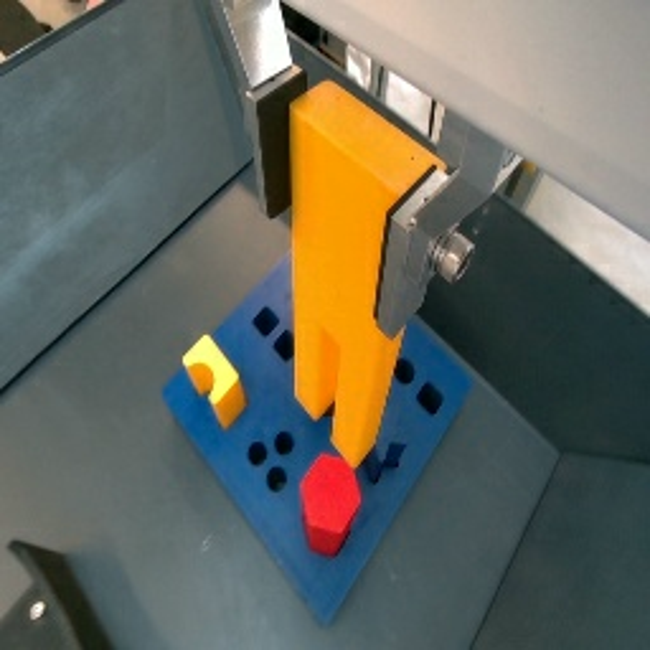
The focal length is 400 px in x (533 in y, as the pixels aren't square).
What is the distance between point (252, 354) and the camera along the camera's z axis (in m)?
0.420

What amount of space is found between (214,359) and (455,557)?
27.8 cm

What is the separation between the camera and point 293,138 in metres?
0.142

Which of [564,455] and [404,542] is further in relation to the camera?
[564,455]

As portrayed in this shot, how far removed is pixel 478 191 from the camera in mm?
98

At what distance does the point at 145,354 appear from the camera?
0.472m

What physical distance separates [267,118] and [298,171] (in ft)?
0.062

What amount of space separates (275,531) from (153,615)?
136mm

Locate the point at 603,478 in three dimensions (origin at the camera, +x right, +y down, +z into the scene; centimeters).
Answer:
(28.2, 11.4, 38.7)

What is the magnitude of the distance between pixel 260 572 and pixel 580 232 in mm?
462

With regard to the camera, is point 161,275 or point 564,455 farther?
point 161,275

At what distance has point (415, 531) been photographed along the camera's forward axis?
0.402 metres

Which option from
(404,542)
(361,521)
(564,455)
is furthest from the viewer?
(564,455)

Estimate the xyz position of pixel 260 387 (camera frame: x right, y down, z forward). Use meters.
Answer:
(-0.059, 0.048, 0.405)

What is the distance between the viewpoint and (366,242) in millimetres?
133

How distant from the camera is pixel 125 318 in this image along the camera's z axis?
49.0cm

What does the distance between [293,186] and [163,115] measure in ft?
1.472

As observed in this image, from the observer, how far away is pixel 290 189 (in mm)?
157

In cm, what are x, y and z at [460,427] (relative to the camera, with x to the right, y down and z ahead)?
(16.1, 8.7, 44.3)

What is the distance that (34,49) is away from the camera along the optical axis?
0.449 m

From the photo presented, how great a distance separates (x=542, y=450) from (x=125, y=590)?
1.460 feet

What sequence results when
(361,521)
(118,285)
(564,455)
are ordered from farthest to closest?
(118,285), (564,455), (361,521)

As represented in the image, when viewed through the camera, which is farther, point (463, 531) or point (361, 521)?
point (463, 531)
